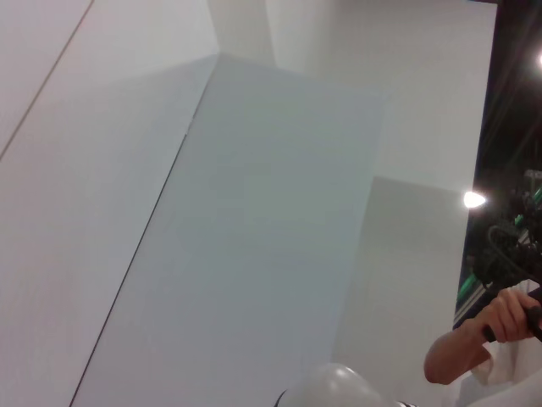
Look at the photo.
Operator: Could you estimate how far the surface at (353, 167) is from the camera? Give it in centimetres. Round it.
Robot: Approx. 107 cm
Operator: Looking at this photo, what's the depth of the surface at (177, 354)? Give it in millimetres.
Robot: Approx. 895 mm
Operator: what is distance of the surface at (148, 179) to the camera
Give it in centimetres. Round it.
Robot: Approx. 98 cm
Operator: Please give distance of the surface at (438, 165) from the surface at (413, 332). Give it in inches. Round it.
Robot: Approx. 28 in
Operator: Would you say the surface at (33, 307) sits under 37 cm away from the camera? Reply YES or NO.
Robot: NO
